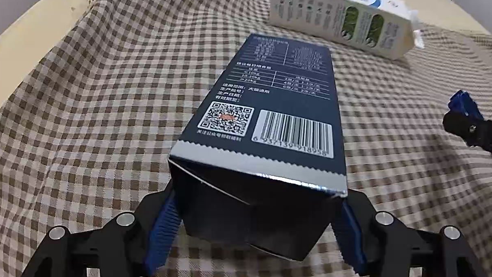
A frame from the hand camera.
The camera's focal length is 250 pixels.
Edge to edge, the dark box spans 63 millimeters.
